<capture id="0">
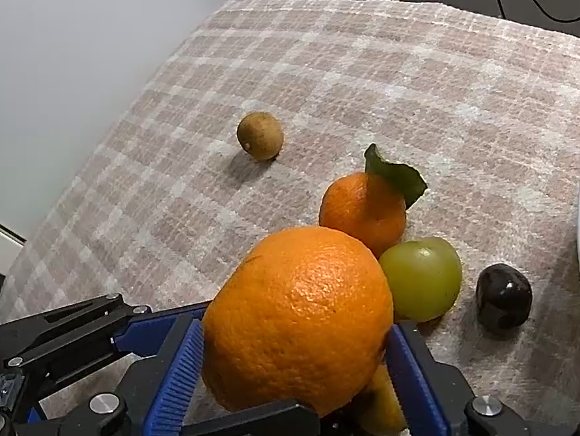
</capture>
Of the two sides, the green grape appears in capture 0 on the right.
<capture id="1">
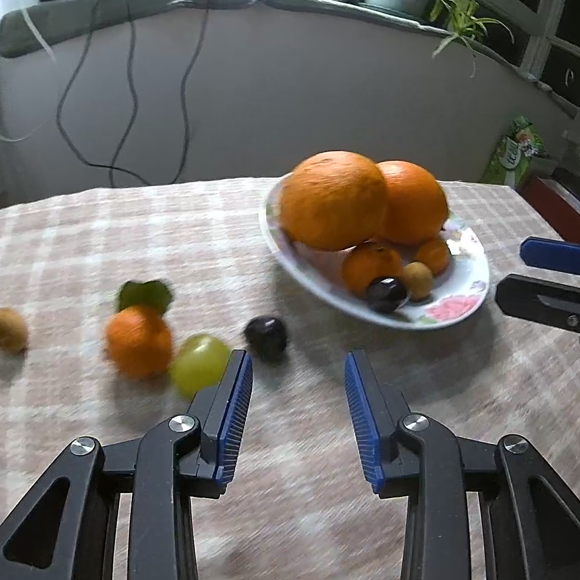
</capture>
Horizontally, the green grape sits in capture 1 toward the left.
